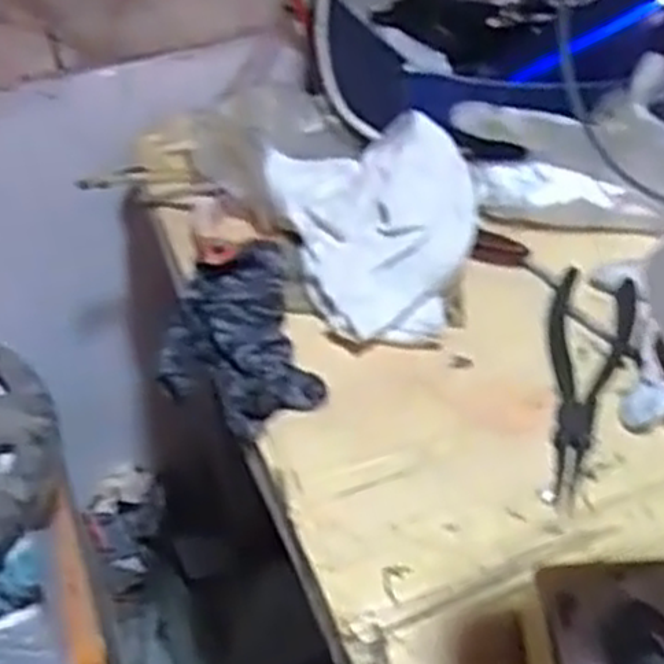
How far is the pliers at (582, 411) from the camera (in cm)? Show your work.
Edge pixels: (578, 273), (542, 493)
True span across the line of sight ≈ 14.1 cm
Apparent span = √((578 − 542)² + (493 − 273)²) = 223 px
Focal length ≈ 980 px
Distance from the camera = focal length × true span / apparent span = 980 × 14.1 / 223 = 62.0 cm
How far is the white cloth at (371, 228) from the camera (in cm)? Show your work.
Edge pixels: (410, 111), (408, 343)
True span across the line of sight ≈ 15.9 cm
Apparent span = √((410 − 408)² + (343 − 111)²) = 232 px
Distance from the camera = focal length × true span / apparent span = 980 × 15.9 / 232 = 67.2 cm
